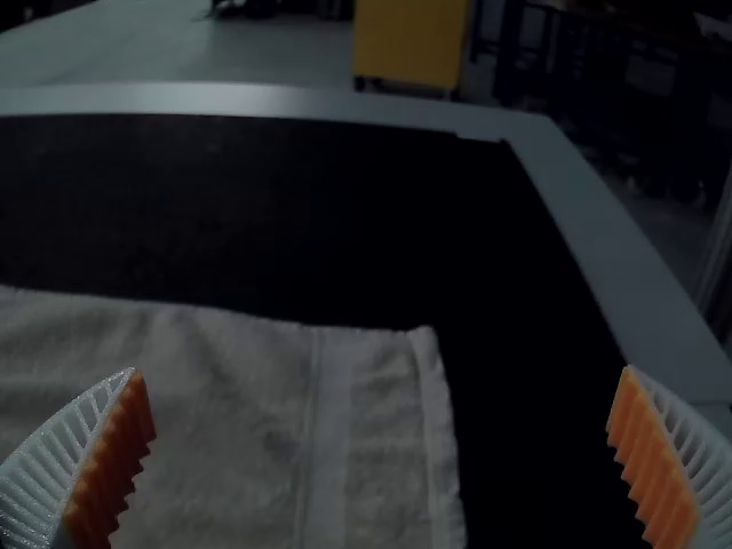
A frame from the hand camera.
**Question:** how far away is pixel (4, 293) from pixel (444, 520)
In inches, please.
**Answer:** My estimate is 15.1 inches.

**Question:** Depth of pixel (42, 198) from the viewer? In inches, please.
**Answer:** Roughly 23.6 inches from the viewpoint.

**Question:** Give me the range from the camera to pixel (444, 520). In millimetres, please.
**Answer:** 306 millimetres or so.

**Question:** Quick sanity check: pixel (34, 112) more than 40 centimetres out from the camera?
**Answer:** yes

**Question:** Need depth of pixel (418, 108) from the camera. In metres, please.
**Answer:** Roughly 1.025 metres.

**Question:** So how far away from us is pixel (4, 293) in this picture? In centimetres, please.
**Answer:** Pixel (4, 293) sits about 43.5 centimetres away.

